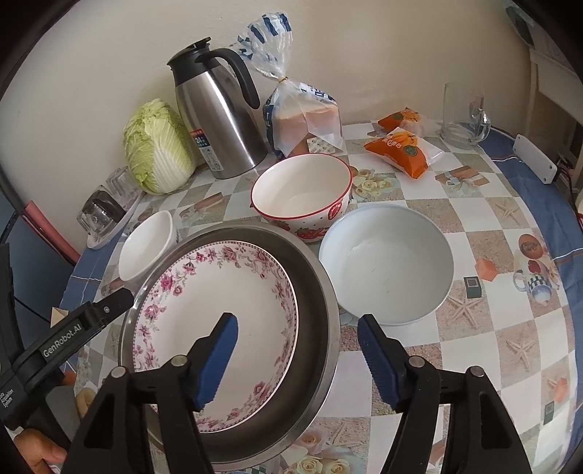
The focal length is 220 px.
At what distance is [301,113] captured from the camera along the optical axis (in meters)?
0.28

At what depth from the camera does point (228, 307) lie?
21.1cm

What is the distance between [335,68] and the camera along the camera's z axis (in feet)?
1.07

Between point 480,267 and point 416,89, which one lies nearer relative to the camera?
point 480,267

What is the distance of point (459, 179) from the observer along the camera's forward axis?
0.855ft

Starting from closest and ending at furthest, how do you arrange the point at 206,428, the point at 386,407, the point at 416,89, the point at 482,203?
the point at 206,428, the point at 386,407, the point at 482,203, the point at 416,89

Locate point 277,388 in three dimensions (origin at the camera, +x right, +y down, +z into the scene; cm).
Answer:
(-1.2, 8.4, 12.6)

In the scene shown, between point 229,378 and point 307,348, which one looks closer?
point 307,348

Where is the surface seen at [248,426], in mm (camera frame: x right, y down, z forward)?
(-32, 114, 117)

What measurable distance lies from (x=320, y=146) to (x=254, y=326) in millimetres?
298

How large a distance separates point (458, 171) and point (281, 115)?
0.29m

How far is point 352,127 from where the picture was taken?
0.41m

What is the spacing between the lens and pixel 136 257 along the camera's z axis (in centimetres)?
29.0

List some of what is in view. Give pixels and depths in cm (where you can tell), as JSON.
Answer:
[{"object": "white squarish bowl", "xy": [145, 248], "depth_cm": 30.7}, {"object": "large steel basin", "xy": [317, 292], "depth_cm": 16.1}, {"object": "pale round bowl", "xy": [386, 263], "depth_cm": 20.4}, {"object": "glass mug", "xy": [463, 120]}, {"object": "bagged bread loaf", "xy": [302, 120], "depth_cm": 28.9}, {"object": "pink-flowered plate", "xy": [218, 310]}]

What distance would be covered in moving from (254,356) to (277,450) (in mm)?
84

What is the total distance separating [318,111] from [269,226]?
215mm

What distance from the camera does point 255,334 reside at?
7.31 inches

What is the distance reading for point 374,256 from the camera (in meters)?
0.21
